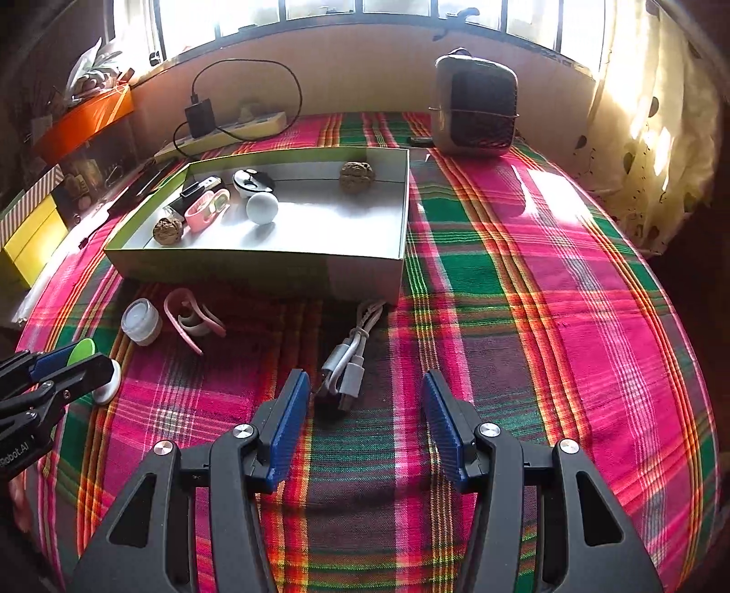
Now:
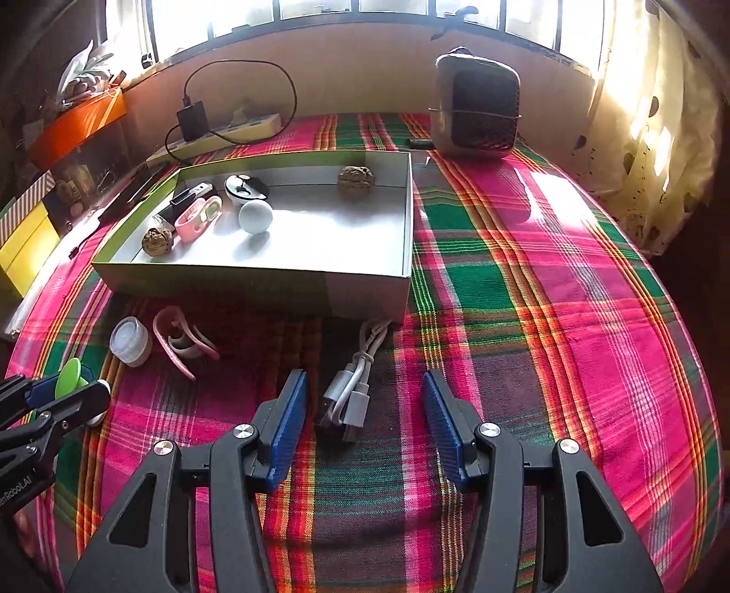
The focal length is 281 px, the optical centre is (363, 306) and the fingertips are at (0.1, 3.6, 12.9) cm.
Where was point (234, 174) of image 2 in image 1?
[241, 169]
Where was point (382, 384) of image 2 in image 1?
[376, 360]
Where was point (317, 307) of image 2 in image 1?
[318, 289]
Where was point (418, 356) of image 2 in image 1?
[410, 334]
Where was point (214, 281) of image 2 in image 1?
[222, 266]
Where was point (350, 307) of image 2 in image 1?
[348, 288]
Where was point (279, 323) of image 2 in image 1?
[282, 304]
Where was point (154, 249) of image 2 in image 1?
[165, 237]
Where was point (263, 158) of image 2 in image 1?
[269, 154]
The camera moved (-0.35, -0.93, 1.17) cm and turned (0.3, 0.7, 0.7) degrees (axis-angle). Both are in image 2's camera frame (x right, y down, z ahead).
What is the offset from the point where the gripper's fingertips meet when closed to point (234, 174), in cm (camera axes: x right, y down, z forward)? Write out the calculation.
In image 1: (241, 169)
Lens distortion: too large to triangulate
Estimated depth ≈ 23.5 cm
Right of the camera ≈ -12.7 cm
Down from the camera ≈ -13.0 cm
From the fingertips = (right, down, depth) - fingertips = (-12.7, -13.0, 23.5) - (0.1, 3.6, 12.9) = (-12.8, -16.6, 10.6) cm
Is that point where the fingertips would close? no
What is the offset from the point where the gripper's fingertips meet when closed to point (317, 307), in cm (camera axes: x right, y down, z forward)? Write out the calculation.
In image 1: (318, 289)
Lens distortion: small
Without the rotation = (318, 289) rotated by (-0.3, -0.7, -0.7) degrees = (314, 291)
Parallax in y = 291 - 307 = -16 px
Pixels from centre = 291 - 306 = -15 px
Depth = (focal length · move down - pixels from centre · move ahead) / parallax = (281 · (-0.93) - (-15) · 1.17) / (-16) = (-261.33 - (-17.55)) / (-16) = -243.78 / (-16) = 15.2 cm
Right of the camera = (x - centre x) · depth / focal length = (317 - 363) · 15.2 / 281 = -2.5 cm
Down from the camera = (y - centre y) · depth / focal length = (307 - 306) · 15.2 / 281 = 0.1 cm
From the fingertips = (right, down, depth) - fingertips = (-2.5, 0.1, 15.2) - (0.1, 3.6, 12.9) = (-2.6, -3.5, 2.3) cm
Is that point where the fingertips would close? no
